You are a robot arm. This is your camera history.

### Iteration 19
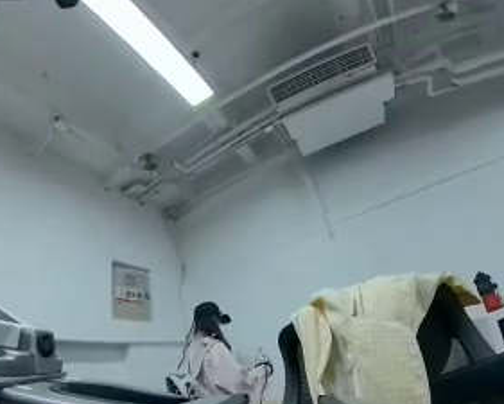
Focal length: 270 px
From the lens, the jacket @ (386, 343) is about 0.7 ft away.
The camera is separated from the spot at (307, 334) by 1.0 ft.
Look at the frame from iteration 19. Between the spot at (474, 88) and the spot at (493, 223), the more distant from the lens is the spot at (474, 88).

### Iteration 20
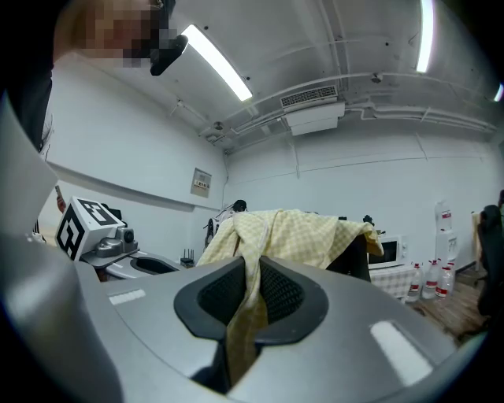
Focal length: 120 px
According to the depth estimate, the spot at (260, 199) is 8.1 ft from the camera.
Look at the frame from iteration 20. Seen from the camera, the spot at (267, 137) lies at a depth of 8.4 ft.
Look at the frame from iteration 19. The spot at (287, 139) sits 9.6 ft from the camera.
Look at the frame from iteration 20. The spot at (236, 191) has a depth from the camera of 9.3 ft.
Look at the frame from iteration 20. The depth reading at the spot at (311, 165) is 6.8 ft.
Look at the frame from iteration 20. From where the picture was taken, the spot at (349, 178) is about 5.5 ft away.
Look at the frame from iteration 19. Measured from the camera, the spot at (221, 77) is 8.4 ft away.
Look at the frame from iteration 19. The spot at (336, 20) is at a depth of 7.3 ft.
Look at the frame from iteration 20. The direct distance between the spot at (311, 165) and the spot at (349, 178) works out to 2.3 ft.
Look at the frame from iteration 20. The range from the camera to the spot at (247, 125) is 7.5 ft.
